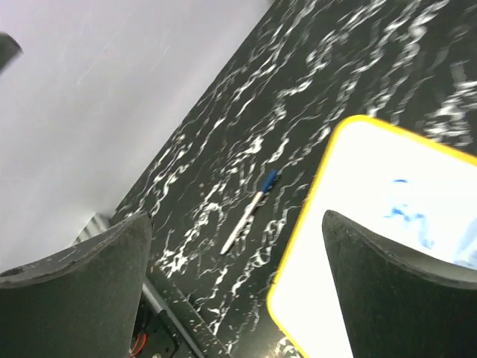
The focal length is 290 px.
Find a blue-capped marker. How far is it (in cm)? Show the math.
Position in the image: (267, 186)
Opposite edges: (220, 254), (276, 171)
Apparent span = √((276 - 220)² + (254 - 171)²) = 100 px
Actual span ≈ 16.8 cm
Distance from the camera = focal length · actual span / apparent span = 290 · 16.8 / 100 = 48.7 cm
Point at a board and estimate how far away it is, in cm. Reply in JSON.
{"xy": [405, 186], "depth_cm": 24.6}
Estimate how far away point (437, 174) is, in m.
0.227
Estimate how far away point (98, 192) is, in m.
0.690
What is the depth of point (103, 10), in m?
0.541
